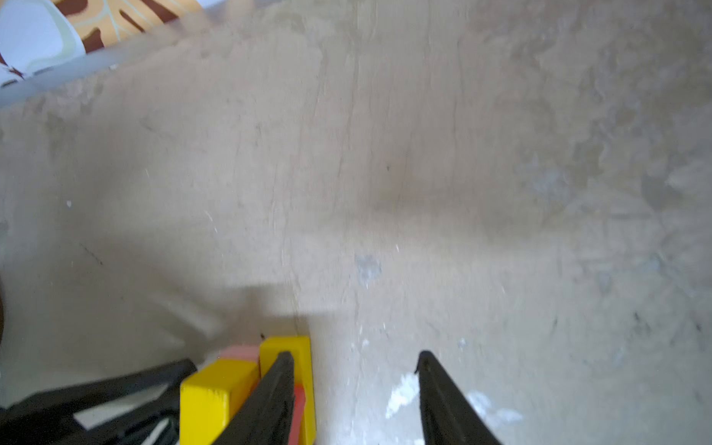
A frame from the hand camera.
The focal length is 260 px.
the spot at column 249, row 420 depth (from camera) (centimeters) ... 6.5
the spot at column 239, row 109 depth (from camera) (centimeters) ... 18.3
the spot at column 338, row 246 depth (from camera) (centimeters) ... 16.5
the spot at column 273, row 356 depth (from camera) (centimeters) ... 15.5
